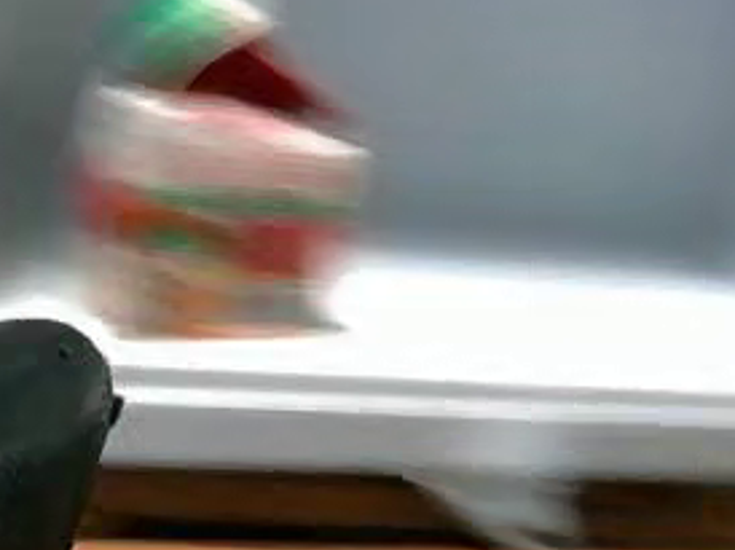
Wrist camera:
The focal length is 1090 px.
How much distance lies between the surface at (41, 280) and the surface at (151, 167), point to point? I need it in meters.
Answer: 0.075
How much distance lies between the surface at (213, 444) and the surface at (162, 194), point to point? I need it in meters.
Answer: 0.075
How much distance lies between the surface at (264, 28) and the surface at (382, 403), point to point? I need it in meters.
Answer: 0.116
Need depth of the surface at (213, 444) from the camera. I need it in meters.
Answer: 0.317
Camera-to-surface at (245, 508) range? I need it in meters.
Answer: 0.328
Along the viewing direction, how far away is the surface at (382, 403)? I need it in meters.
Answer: 0.327
